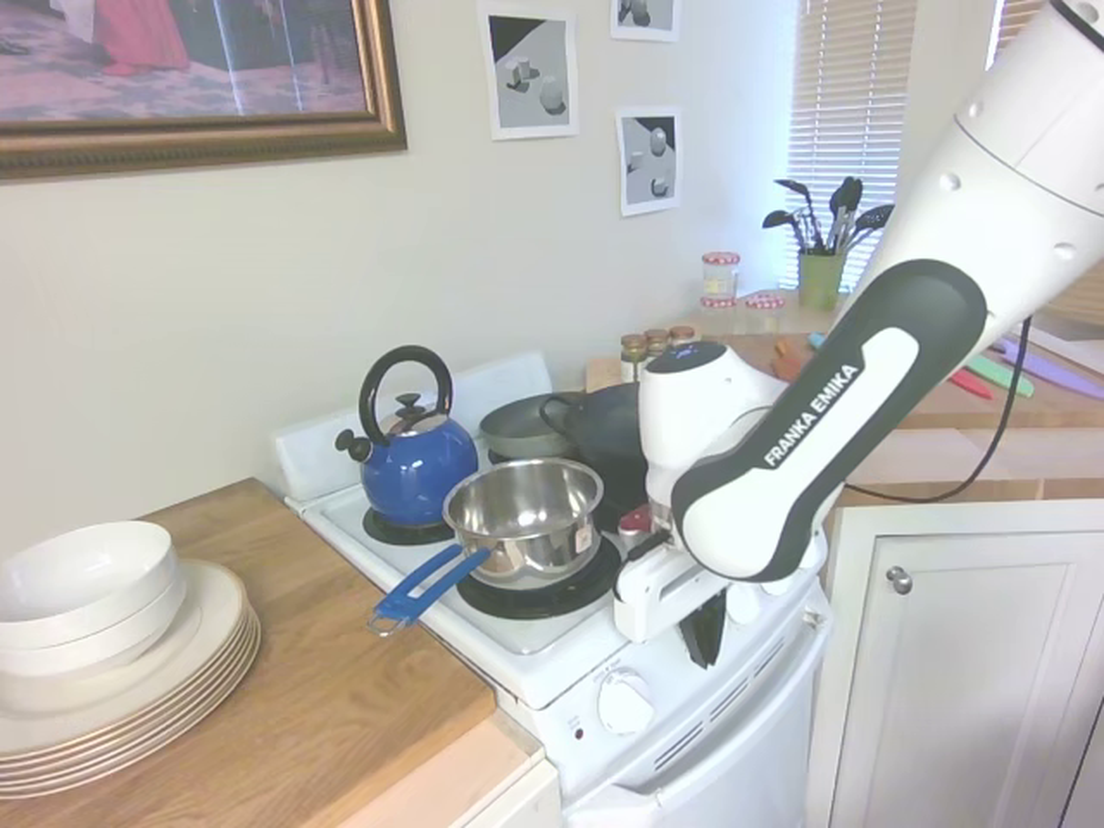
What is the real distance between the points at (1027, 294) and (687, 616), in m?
0.425
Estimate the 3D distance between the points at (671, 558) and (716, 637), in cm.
14.8
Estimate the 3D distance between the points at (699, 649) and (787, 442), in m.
0.351
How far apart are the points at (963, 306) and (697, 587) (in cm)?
37.0
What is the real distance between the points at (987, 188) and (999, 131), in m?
0.027
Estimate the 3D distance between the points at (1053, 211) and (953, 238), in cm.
4.3
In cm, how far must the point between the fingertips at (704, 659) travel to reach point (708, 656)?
2.2
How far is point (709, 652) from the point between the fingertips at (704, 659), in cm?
2.3
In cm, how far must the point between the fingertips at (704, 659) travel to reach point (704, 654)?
2.8
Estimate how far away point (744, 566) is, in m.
0.454
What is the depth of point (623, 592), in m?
0.594
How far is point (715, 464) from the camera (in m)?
0.454
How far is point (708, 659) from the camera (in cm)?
69.4
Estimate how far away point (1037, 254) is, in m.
0.341
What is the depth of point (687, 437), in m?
0.547
